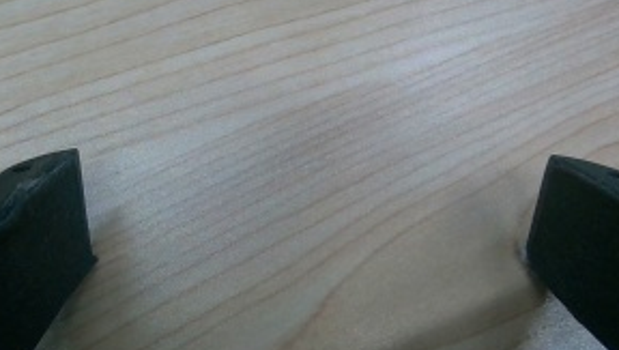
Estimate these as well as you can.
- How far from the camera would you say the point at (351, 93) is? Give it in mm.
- 118 millimetres
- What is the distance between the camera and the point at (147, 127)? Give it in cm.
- 10.9 centimetres
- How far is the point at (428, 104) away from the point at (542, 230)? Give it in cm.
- 4.2 centimetres
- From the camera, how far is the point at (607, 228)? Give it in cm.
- 7.6 centimetres
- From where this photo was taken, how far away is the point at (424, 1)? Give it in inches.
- 5.2 inches
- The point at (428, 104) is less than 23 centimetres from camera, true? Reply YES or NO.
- YES
